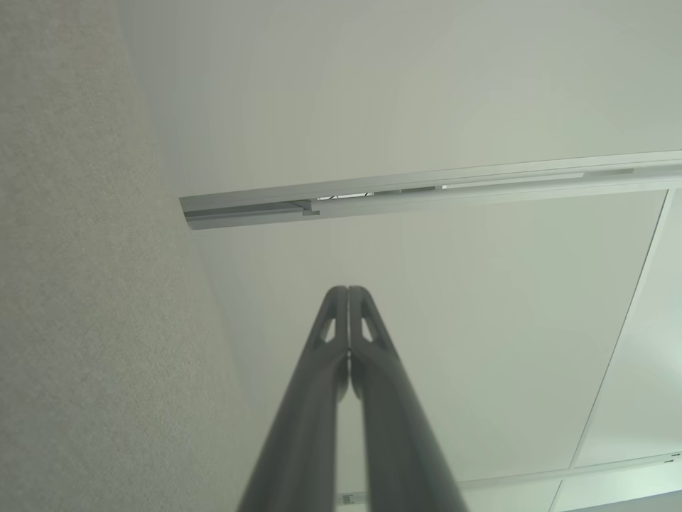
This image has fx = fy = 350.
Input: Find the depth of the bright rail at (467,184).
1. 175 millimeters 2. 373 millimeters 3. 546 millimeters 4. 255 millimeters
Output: 3.
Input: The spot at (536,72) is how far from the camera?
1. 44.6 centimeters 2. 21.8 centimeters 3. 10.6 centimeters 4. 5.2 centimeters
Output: 1.
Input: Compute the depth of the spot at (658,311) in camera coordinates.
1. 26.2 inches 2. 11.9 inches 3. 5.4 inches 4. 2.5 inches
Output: 1.
